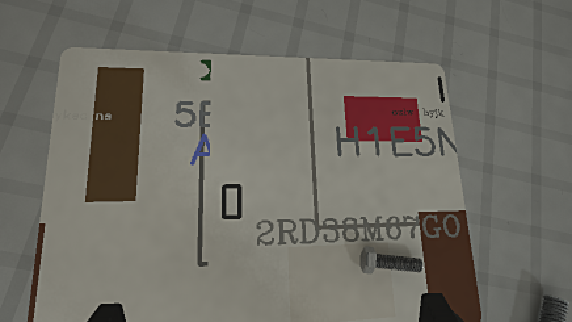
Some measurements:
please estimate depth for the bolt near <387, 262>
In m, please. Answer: about 0.235 metres
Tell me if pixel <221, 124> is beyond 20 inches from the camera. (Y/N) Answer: N
